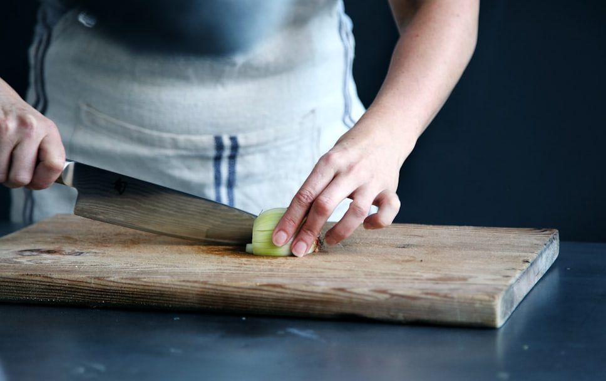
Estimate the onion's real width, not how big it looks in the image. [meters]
0.06

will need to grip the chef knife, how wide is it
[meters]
0.05

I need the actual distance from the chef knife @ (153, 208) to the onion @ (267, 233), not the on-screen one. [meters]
0.14

